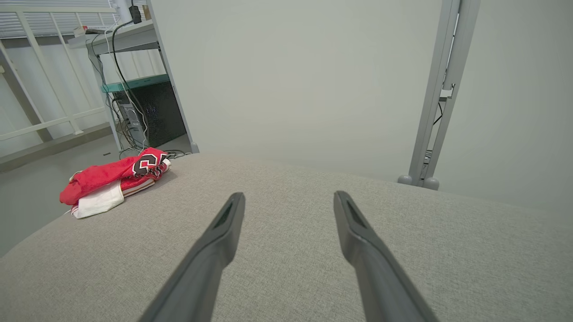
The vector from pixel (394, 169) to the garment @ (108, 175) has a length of seventy-three centimetres.
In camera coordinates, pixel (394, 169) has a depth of sixty-eight centimetres.
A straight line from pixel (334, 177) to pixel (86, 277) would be forty-three centimetres long.
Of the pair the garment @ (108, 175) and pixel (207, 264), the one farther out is the garment @ (108, 175).
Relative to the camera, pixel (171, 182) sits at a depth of forty-eight centimetres.
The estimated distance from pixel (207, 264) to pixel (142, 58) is three hundred thirty-eight centimetres.
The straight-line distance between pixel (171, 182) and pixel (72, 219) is nineteen centimetres.
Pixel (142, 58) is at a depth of two hundred fifty-nine centimetres.
